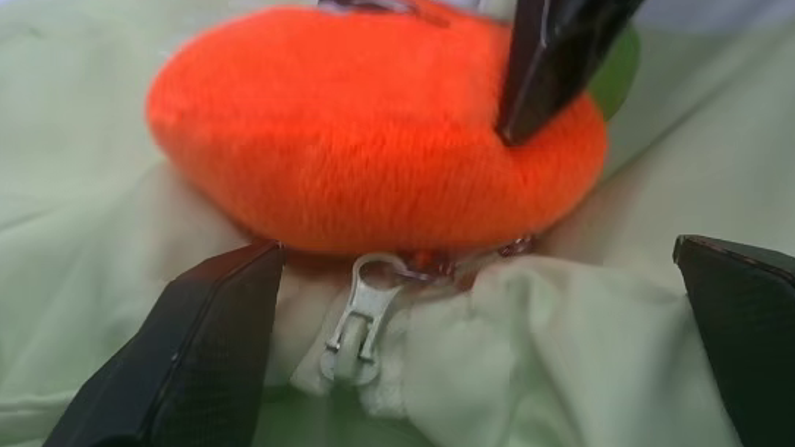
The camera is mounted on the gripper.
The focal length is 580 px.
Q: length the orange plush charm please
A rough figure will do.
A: 88 millimetres
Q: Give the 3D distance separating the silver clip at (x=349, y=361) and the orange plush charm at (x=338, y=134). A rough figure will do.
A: 37 millimetres
